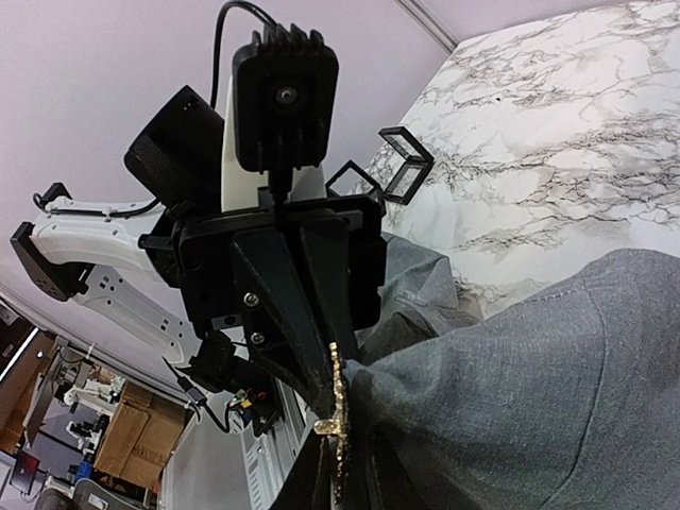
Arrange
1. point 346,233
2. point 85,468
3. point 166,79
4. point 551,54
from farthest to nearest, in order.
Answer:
point 85,468, point 166,79, point 551,54, point 346,233

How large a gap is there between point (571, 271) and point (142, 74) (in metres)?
0.701

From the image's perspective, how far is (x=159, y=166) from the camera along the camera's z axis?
0.200 metres

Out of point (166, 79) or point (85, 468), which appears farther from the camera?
point (85, 468)

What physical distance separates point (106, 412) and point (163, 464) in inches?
20.57

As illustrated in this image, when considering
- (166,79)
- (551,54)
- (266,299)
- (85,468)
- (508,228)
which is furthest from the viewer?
(85,468)

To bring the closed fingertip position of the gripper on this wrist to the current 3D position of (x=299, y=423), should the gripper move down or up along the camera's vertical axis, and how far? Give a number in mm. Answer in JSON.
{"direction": "down", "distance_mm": 172}

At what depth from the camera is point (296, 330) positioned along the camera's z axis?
117 millimetres

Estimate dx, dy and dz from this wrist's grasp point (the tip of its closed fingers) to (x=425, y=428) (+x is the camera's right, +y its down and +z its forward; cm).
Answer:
(2.1, -0.7, -0.7)

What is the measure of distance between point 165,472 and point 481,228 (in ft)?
3.089

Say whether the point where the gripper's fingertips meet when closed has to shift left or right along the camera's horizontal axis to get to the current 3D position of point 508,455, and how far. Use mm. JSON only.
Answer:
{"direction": "right", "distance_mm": 44}

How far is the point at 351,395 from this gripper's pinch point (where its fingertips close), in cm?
1.4

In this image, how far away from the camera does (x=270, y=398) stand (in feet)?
1.698

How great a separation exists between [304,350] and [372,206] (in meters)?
0.090

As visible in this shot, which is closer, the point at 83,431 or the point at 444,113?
the point at 444,113

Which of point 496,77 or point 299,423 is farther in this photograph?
point 496,77

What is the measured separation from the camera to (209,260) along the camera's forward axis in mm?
148

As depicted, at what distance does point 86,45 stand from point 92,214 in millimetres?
454

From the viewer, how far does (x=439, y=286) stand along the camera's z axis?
0.989 ft

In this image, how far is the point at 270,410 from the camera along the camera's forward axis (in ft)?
1.640

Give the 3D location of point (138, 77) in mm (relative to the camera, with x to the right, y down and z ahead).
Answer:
(-369, -320, 534)

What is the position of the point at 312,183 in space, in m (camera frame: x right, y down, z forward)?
(-0.013, -0.033, 0.167)

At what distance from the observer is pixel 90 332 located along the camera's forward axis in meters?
0.655

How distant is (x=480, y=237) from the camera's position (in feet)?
1.146

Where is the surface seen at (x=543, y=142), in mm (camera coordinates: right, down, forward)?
(217, -119, 337)

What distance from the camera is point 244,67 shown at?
103 mm

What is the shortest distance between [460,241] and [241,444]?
465mm
